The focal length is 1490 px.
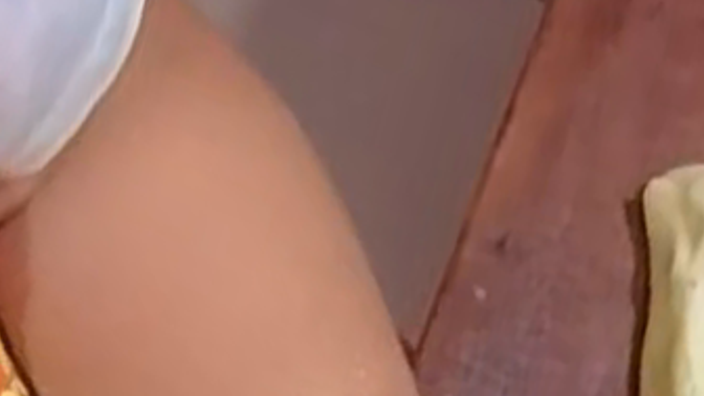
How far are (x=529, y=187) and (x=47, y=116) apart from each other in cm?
22.0

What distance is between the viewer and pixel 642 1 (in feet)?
1.685

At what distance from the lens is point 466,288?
1.566ft

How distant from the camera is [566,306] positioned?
0.478 metres

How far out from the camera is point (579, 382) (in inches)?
18.38

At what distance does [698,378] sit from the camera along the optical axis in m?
0.440

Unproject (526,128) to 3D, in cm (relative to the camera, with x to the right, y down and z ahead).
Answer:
(5.9, -2.3, 49.8)

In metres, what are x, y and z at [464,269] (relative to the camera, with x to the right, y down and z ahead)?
(0.036, 0.023, 0.480)

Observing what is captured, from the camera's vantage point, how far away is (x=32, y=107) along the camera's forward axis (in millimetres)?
301

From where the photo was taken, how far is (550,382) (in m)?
0.467

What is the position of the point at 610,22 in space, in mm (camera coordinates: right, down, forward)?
(89, -61, 512)

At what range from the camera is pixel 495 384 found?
18.36 inches

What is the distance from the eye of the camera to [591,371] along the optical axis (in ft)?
1.537
